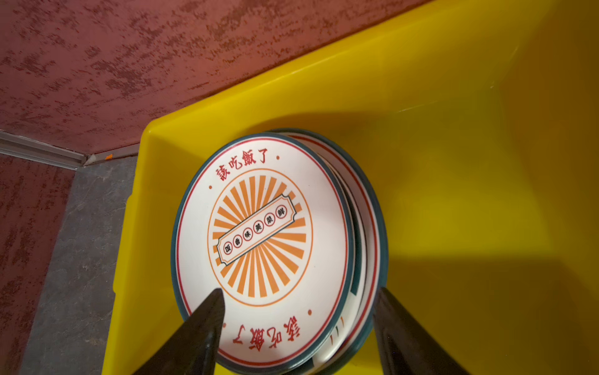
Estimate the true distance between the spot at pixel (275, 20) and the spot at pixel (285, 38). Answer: Roughly 1.9cm.
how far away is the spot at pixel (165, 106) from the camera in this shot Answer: Roughly 31.8cm.
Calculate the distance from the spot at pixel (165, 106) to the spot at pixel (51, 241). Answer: Roughly 49.6cm.
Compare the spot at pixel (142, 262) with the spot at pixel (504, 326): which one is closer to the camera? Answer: The spot at pixel (504, 326).
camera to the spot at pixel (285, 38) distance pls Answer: Roughly 20.2cm.
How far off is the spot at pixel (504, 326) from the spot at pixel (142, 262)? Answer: Roughly 31.3cm.
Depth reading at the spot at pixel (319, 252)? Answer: Roughly 15.9cm.
